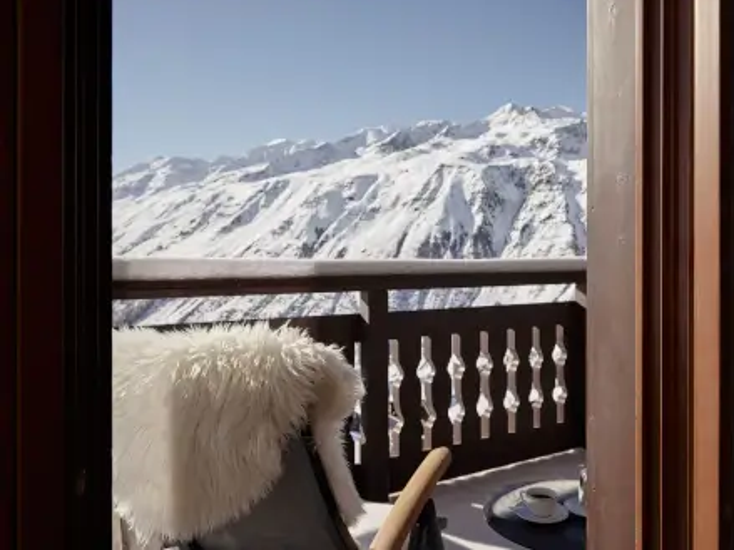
How long is the saucer at pixel (539, 519) please, in m? Number only.
0.17
How long is the wooden post at pixel (375, 397) please, in m? Number only.
0.86
How wide does the hand have to open to take the wooden post at pixel (375, 397), in m? Number only.
0.10
